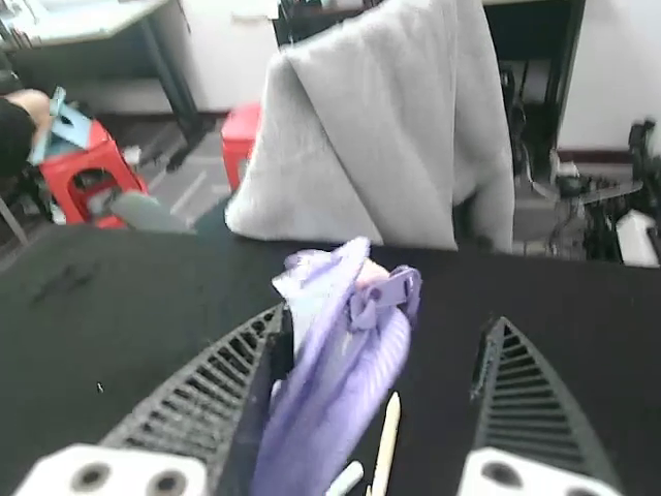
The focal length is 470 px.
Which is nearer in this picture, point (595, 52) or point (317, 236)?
point (317, 236)

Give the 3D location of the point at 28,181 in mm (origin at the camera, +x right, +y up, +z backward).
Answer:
(-1059, 220, -1683)

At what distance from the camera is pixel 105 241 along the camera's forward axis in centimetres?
71.1

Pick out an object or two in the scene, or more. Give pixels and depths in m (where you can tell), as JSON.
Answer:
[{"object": "cream pencil", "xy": [387, 445], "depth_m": 0.401}, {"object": "red stool", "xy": [84, 166], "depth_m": 1.541}, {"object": "pouch", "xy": [331, 362]}]

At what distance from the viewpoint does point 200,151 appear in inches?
92.48

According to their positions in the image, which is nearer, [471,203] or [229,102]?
[471,203]

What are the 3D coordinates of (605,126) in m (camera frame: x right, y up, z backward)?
(0.999, 0.413, -1.671)

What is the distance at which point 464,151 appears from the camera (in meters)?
0.773

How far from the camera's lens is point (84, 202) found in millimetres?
1623

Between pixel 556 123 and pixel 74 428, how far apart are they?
5.762 feet

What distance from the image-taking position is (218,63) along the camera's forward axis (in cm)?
226.1

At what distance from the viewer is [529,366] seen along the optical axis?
104mm

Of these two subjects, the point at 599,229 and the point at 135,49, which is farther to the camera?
the point at 135,49

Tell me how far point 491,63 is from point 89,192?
1423 mm

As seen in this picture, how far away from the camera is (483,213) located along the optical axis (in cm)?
85.3

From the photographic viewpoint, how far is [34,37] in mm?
1804

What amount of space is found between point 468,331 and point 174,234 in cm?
43.7

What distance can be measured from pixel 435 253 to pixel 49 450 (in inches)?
18.02
